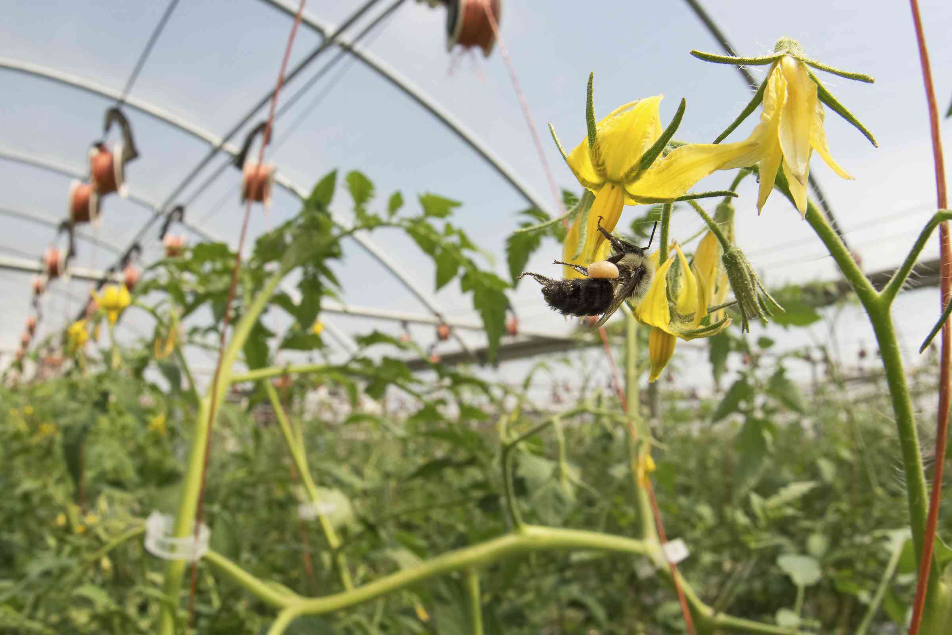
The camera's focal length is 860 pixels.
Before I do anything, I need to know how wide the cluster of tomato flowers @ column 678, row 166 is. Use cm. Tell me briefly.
Just about 4.4 centimeters.

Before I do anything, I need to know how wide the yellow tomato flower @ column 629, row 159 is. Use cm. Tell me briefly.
Just about 2.7 centimeters.

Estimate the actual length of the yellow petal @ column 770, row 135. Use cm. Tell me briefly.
I'd guess 2.1 centimeters.

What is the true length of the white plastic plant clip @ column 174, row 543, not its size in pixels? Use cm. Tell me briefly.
That's around 2.3 centimeters.

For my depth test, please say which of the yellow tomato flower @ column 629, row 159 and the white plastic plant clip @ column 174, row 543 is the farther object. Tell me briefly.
The white plastic plant clip is farther.

